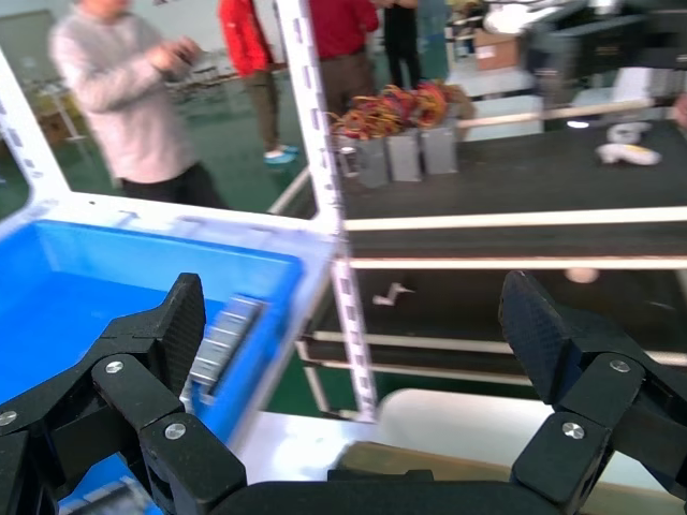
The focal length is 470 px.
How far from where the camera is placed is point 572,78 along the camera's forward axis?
0.23 metres

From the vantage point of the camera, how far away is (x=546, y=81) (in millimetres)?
232

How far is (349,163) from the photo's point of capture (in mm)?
1503

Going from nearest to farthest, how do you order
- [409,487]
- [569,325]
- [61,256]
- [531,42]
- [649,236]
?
[409,487]
[569,325]
[531,42]
[61,256]
[649,236]

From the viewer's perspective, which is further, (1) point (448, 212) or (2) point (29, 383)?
(1) point (448, 212)

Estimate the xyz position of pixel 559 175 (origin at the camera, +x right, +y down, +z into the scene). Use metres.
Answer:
(0.559, -0.213, 1.234)

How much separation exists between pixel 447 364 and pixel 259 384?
1009 mm

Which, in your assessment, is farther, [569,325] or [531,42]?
[531,42]

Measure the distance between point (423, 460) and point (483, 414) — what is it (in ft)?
0.49

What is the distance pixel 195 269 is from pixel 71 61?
3.893 ft

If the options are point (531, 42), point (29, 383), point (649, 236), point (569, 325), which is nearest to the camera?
point (569, 325)

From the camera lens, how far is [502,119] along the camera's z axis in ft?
5.51

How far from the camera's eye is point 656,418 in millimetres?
98

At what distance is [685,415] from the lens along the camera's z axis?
0.321ft

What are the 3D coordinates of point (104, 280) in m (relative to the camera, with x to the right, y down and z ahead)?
(-0.294, 0.028, 0.561)

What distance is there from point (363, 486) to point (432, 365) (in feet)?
4.29

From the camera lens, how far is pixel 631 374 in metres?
0.10

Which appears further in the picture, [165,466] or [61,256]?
[61,256]

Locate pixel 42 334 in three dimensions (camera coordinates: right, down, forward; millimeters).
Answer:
(-324, 82, 484)

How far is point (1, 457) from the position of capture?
0.08m

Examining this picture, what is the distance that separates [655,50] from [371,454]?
55.4 cm

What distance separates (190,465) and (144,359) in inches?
1.66

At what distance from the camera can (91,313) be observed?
509mm
